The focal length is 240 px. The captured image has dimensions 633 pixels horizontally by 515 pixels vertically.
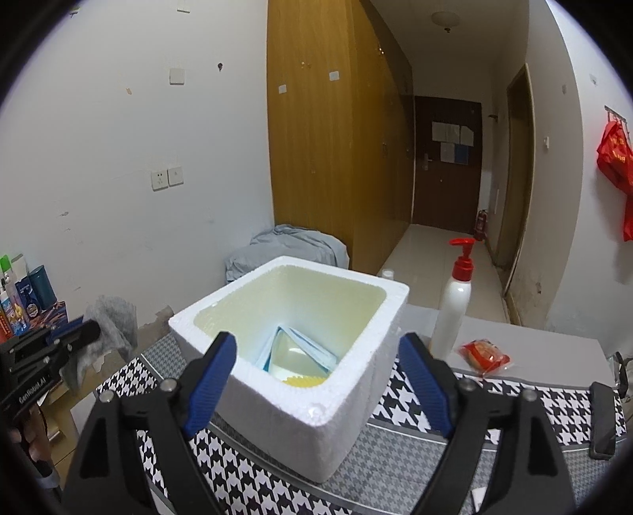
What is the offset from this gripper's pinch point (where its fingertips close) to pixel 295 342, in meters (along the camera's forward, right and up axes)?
(0.169, -0.029, -0.056)

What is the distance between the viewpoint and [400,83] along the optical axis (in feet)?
6.479

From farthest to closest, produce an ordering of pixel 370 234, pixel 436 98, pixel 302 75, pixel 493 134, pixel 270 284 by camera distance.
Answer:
pixel 436 98, pixel 493 134, pixel 370 234, pixel 302 75, pixel 270 284

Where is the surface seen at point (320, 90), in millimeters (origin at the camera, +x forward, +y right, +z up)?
(1130, 18, 1038)

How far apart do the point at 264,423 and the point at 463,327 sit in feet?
1.318

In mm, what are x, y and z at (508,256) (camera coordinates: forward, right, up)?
(2079, 2123, 149)

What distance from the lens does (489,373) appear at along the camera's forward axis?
0.279 meters

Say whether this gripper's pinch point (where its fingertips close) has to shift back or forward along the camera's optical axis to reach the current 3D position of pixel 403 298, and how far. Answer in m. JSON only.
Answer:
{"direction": "forward", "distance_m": 0.092}

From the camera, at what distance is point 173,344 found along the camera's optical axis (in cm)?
38.6

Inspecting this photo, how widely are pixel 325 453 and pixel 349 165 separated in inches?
52.98

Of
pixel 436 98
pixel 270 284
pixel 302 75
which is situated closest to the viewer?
pixel 270 284

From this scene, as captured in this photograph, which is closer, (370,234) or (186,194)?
(186,194)

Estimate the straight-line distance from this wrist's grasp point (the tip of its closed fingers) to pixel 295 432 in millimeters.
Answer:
67

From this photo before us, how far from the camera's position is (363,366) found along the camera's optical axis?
0.490ft

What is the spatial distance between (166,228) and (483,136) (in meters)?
3.847

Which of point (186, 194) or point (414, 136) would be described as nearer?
point (186, 194)

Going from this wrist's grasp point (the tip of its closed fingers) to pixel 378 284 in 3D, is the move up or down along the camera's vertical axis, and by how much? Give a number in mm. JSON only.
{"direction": "up", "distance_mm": 21}

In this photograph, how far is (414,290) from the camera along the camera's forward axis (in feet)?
6.317

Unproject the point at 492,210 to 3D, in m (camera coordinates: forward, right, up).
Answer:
(2.531, 2.329, 0.786)

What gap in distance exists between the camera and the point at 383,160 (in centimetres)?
178.1

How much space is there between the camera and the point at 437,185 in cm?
318.1

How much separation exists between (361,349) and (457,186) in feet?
12.302

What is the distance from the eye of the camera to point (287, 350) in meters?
0.304

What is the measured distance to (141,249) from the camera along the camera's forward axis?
2.911ft

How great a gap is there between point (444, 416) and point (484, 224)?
373.0 cm

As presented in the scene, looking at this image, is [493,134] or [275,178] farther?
[493,134]

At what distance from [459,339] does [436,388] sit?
1.237 ft
